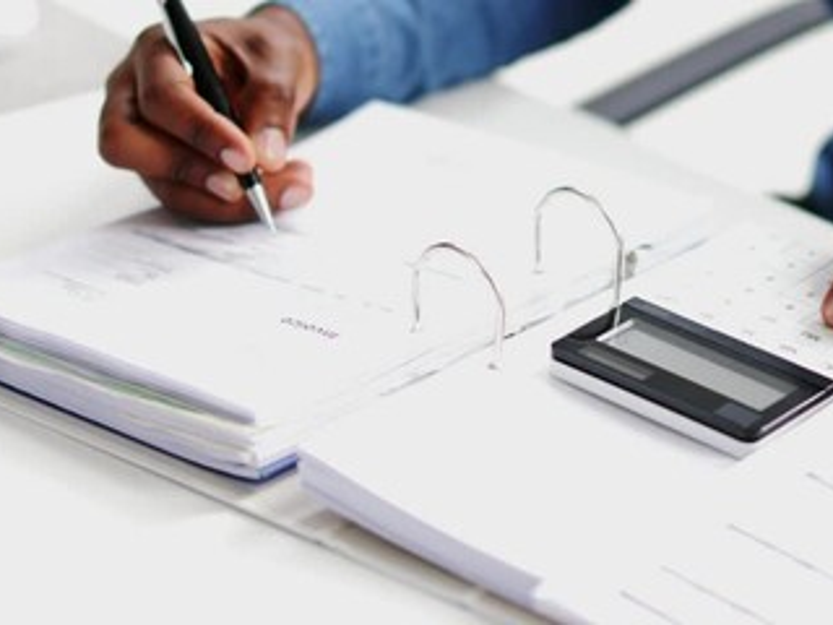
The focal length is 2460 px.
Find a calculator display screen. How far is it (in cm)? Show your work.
Position in the image: (698, 363)
Edge pixels: (602, 337), (784, 397)
Size in the image = √((784 - 602)² + (397 - 337)²) = 192 px
Real size ≈ 7.7 cm
Distance from the camera = focal length × real size / size in the image = 2460 × 7.7 / 192 = 98.7 cm
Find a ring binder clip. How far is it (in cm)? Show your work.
Position in the image: (607, 220)
Edge pixels: (545, 194), (620, 321)
Size in the image = √((620 - 545)² + (321 - 194)²) = 147 px
Real size ≈ 6.3 cm
Distance from the camera = focal length × real size / size in the image = 2460 × 6.3 / 147 = 105.4 cm
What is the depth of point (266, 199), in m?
1.11
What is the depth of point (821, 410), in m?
0.97
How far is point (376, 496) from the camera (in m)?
0.90
